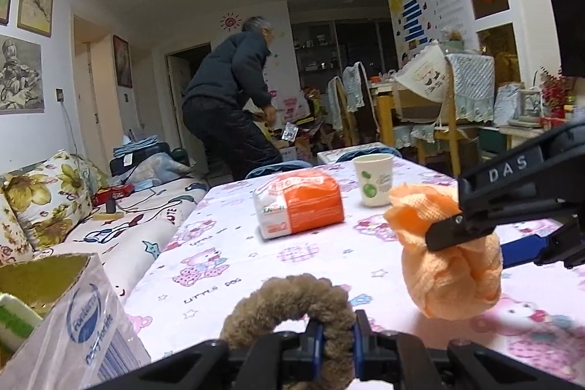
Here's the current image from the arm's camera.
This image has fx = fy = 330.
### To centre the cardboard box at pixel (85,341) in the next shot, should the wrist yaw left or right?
left

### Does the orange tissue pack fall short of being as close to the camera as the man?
no

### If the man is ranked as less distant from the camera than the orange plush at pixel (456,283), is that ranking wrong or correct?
wrong

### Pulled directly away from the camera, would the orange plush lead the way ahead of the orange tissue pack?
no

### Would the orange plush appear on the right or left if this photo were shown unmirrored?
right

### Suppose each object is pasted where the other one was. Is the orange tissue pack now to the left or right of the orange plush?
right

